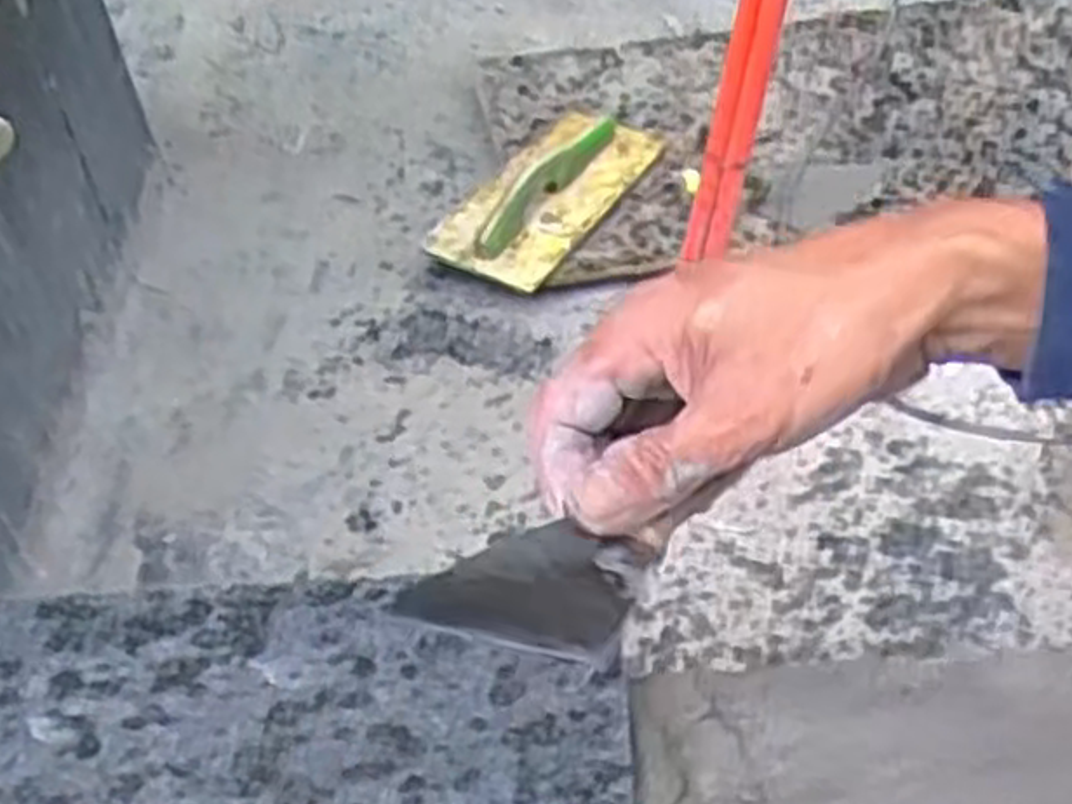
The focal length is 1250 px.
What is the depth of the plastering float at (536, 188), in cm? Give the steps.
Opposite edges: (613, 119), (470, 274)
Actual size ≈ 26.5 cm
Size in pixels = sqrt((613 - 470)^2 + (274 - 119)^2) = 211 px
Distance from the camera = focal length * actual size / size in pixels = 1250 * 26.5 / 211 = 157.0 cm
